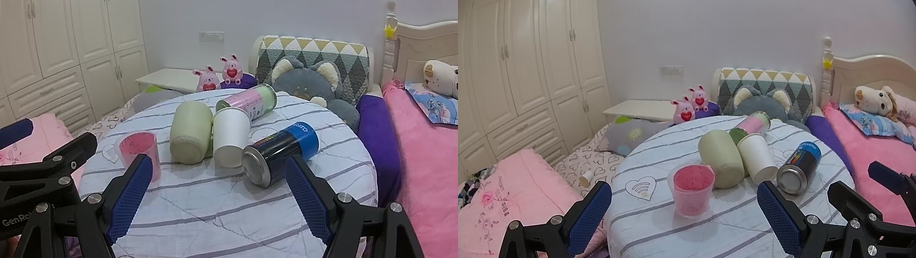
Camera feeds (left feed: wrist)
Operator: How wide does the pale green cup at (189, 132) measure?
Robot: Around 7.2 centimeters across.
Operator: Depth estimate for the pale green cup at (189, 132), please.
Robot: Its depth is about 32.8 centimeters.
